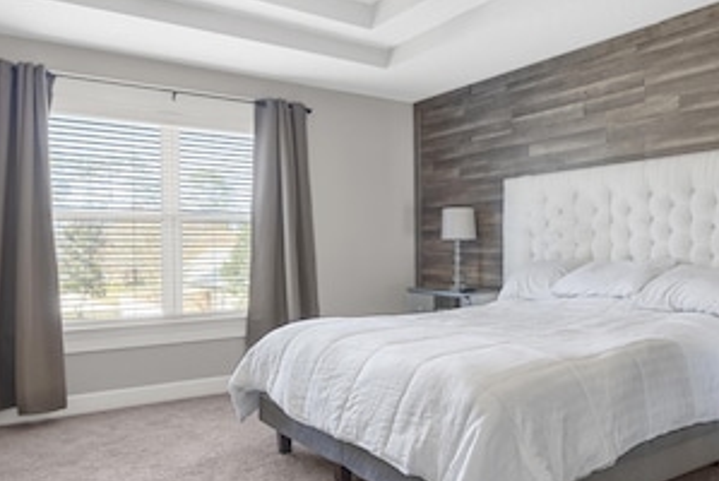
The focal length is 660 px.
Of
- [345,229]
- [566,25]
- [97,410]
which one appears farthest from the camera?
[345,229]

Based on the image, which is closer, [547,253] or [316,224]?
[547,253]

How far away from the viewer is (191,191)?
525cm

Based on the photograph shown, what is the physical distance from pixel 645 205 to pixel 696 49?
3.17ft

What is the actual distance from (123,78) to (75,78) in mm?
286

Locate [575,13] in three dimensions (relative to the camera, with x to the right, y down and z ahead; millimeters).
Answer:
(1282, -1342, 3722)

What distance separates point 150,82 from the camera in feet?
16.5

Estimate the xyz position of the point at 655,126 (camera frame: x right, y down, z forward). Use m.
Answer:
(1.84, -0.71, 3.84)

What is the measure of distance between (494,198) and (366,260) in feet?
4.28

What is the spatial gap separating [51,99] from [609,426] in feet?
13.4

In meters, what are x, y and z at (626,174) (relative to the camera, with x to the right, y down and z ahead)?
(1.70, -0.42, 3.96)

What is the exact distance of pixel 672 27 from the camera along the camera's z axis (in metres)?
3.72

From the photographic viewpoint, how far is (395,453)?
91.5 inches

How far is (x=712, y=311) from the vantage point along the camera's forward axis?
9.68 ft

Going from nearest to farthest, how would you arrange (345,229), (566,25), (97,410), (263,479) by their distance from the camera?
1. (263,479)
2. (566,25)
3. (97,410)
4. (345,229)

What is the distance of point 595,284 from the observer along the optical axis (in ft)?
12.2

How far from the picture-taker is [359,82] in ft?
17.9

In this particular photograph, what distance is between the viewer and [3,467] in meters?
3.74

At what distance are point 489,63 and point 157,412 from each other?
10.9ft

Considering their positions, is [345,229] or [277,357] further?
[345,229]

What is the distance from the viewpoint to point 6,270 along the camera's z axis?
4588mm

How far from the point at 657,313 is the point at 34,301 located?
3.70 m
